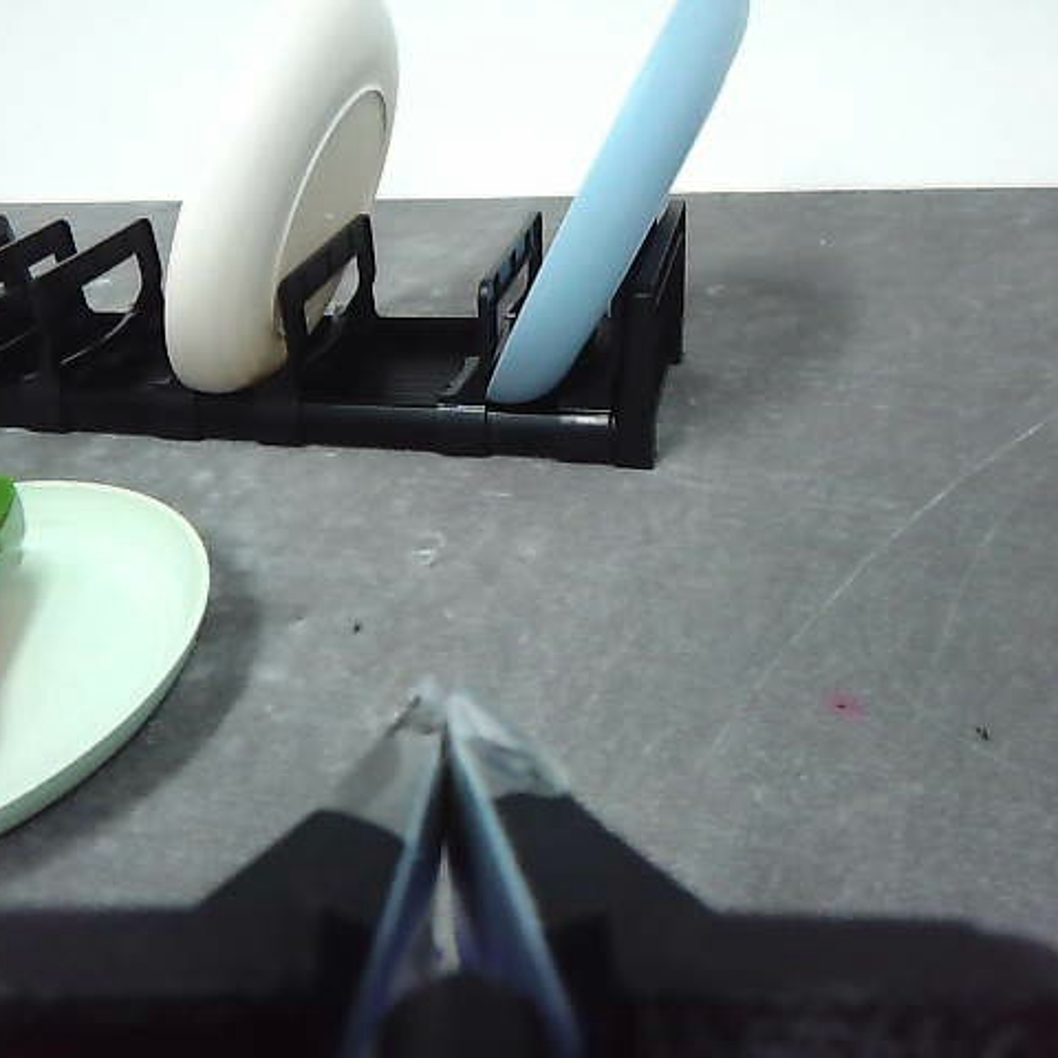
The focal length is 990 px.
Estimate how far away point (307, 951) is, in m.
0.055
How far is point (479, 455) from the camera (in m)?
0.439
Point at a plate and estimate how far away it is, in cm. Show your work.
Pixel: (613, 210)
Endpoints: (585, 182), (653, 218)
Size in pixels = sqrt((653 - 585)**2 + (218 - 182)**2) = 77 px
Real size ~ 2.8 cm
Depth = focal length * real size / size in pixels = 990 * 2.8 / 77 = 36.0 cm
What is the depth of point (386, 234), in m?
0.726
